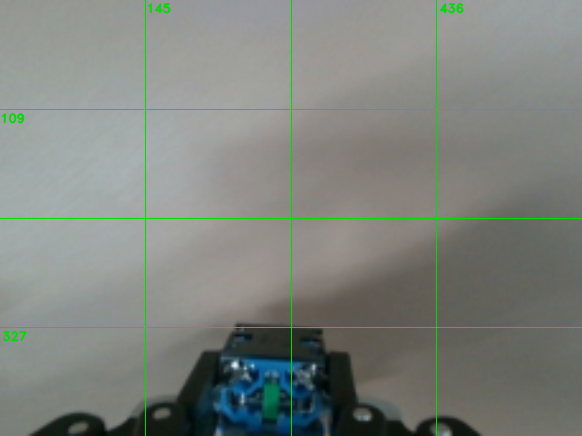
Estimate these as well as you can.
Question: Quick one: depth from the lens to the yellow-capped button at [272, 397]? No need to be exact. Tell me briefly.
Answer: Close to 5 inches.

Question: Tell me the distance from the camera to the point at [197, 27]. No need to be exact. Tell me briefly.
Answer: About 7 inches from the camera.

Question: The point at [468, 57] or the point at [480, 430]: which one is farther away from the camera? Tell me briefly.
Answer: the point at [480, 430]

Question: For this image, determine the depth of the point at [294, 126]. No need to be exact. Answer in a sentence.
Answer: The depth is 7 inches.

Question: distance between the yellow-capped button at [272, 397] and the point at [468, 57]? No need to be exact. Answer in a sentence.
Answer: I get 6 inches.

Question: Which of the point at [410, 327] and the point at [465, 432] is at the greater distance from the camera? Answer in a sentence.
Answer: My answer is the point at [410, 327].

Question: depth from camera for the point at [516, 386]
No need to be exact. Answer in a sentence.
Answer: The point at [516, 386] sits about 8 inches away.

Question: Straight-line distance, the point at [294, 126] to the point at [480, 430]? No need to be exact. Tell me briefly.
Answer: Estimated: 6 inches.

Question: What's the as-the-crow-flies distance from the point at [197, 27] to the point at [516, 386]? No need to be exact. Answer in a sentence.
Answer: They're about 8 inches apart.

